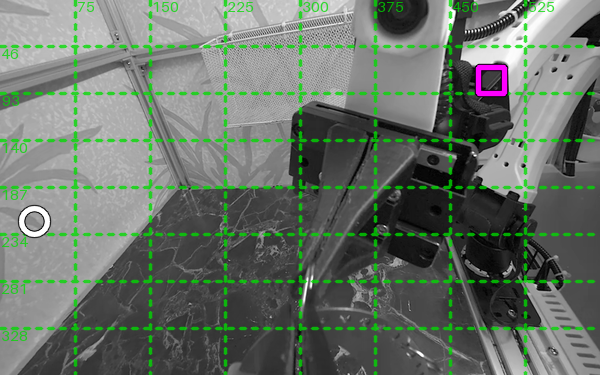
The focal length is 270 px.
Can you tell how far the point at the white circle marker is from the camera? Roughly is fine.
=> 20 inches
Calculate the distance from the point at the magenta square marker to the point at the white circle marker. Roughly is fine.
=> 29 inches
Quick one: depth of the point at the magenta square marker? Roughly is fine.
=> 9 inches
